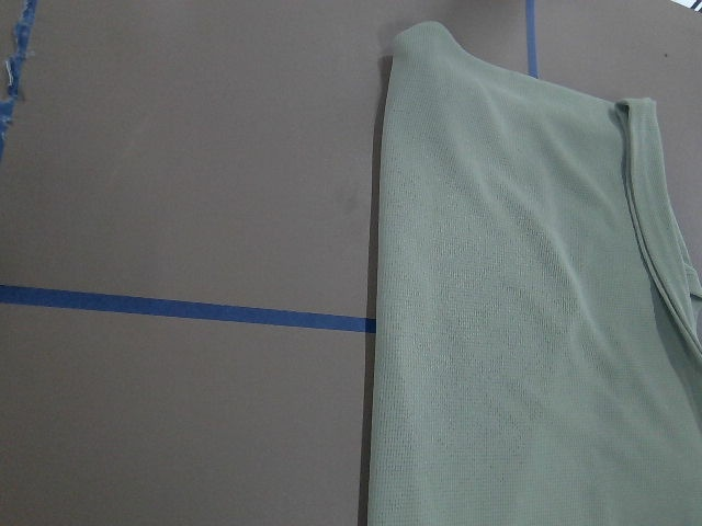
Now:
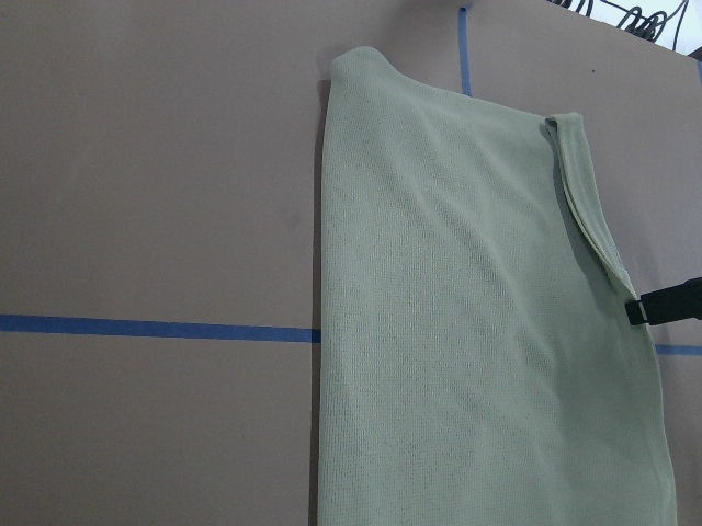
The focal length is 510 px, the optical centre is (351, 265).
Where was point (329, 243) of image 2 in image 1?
[387, 229]
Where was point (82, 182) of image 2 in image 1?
[138, 156]
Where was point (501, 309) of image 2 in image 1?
[563, 306]
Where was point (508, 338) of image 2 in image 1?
[569, 336]
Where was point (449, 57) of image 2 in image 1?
[516, 35]
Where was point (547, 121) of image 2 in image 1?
[618, 105]
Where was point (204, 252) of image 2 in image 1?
[260, 234]
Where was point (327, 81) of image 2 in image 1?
[388, 57]
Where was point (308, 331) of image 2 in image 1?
[362, 320]
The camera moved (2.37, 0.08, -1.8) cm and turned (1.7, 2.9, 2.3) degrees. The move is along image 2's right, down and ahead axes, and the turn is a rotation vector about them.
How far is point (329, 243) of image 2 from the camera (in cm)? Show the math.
Same point in image 1: (387, 229)
Lens distortion: small
Without the rotation = (387, 229) rotated by (-1.7, -2.9, -2.3) degrees = (360, 243)
Parallax in x = 360 - 329 = 31 px
Pixels from centre = 360 - 351 = 9 px
Depth = (focal length * move right - pixels from centre * move ahead) / parallax = (510 * 2.37 - 9 * (-1.8)) / 31 = (1208.7 - (-16.2)) / 31 = 1224.9 / 31 = 39.5 cm
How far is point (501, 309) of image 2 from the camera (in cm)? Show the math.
Same point in image 1: (563, 306)
Lens distortion: small
Without the rotation = (563, 306) rotated by (-1.7, -2.9, -2.3) degrees = (536, 312)
Parallax in x = 536 - 501 = 35 px
Pixels from centre = 536 - 351 = 185 px
Depth = (focal length * move right - pixels from centre * move ahead) / parallax = (510 * 2.37 - 185 * (-1.8)) / 35 = (1208.7 - (-333)) / 35 = 1541.7 / 35 = 44.0 cm
